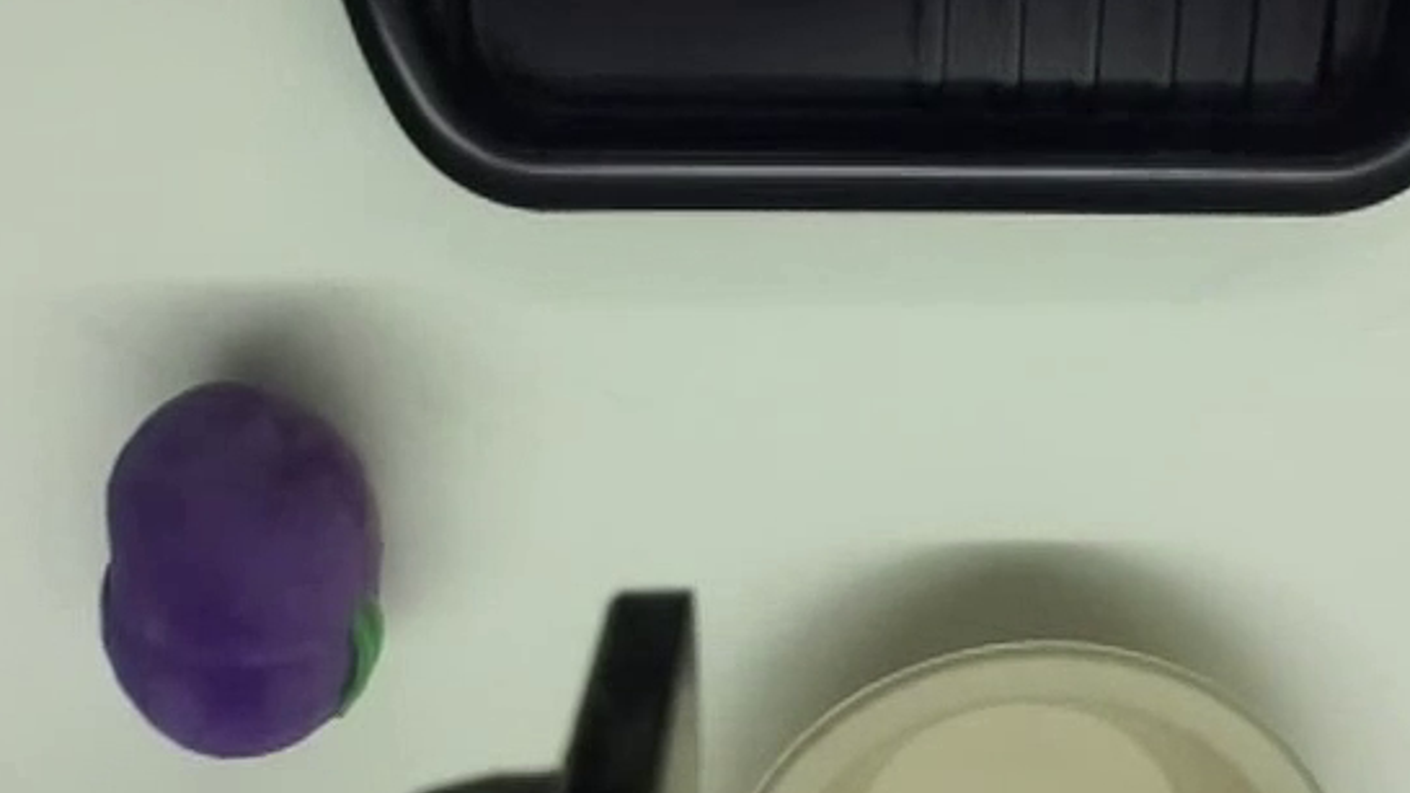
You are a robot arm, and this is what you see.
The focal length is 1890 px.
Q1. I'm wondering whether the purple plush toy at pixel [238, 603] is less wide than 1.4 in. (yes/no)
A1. no

